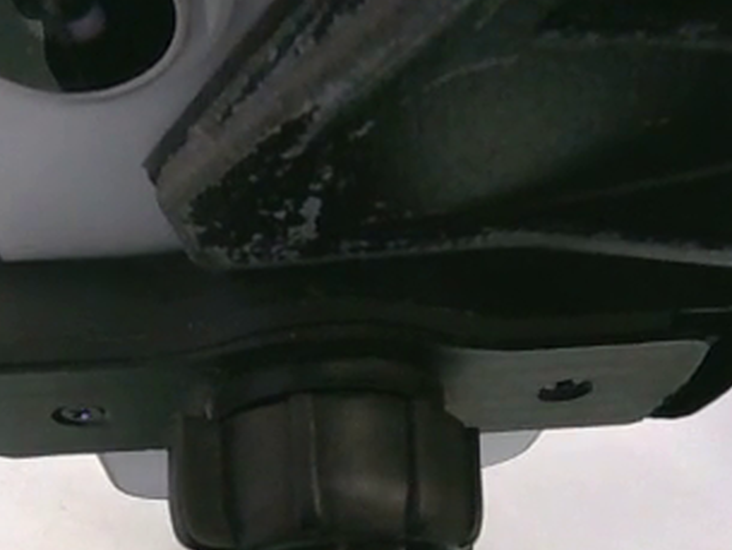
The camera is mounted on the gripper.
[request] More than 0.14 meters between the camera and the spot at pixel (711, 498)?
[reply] Yes
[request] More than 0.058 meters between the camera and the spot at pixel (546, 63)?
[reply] Yes
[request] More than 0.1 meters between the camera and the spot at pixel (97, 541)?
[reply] Yes
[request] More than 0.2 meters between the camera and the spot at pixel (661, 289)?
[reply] No
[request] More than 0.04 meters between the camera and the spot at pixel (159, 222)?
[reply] Yes
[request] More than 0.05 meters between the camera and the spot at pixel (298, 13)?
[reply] Yes
